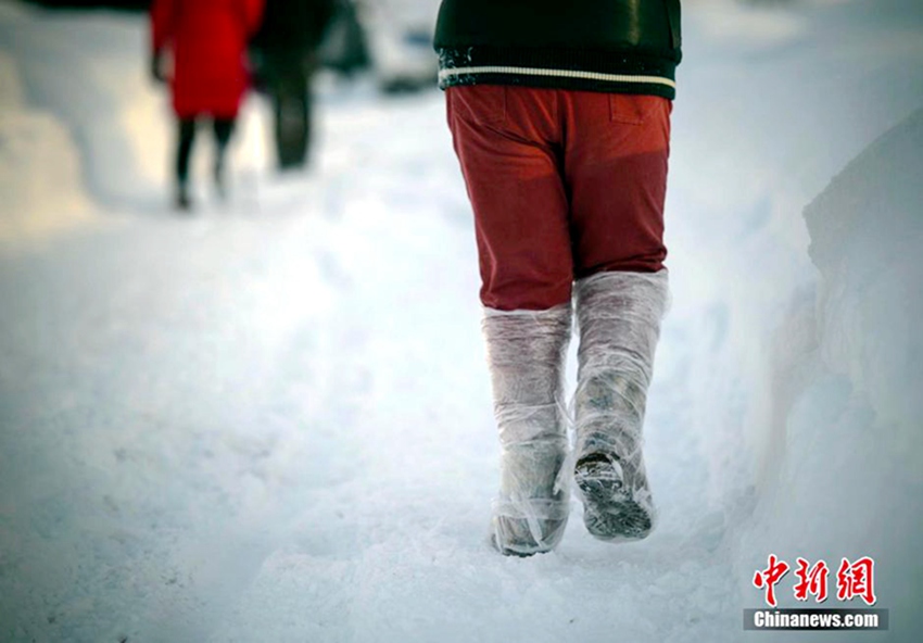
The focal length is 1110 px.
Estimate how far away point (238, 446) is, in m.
2.634
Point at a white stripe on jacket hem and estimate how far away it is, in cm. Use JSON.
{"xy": [556, 74], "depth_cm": 194.2}
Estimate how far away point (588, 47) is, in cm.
193.3
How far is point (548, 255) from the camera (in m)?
1.998
